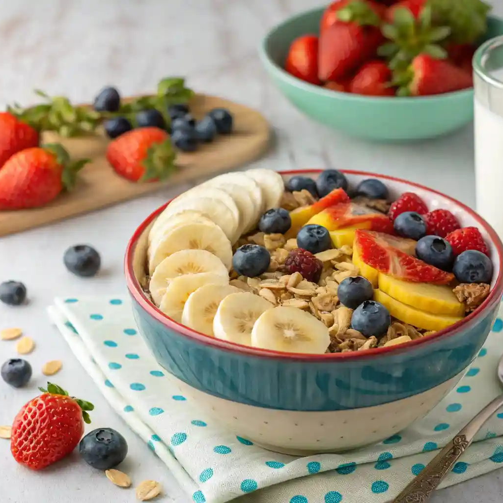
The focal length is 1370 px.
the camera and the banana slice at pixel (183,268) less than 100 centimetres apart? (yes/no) yes
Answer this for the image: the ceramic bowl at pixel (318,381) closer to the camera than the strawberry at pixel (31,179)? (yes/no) yes
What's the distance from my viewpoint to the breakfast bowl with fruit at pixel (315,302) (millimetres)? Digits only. 548
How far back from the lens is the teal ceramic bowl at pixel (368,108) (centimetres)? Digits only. 77.6
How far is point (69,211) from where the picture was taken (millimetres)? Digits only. 754
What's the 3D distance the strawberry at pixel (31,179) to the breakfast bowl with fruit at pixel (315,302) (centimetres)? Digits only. 25.7
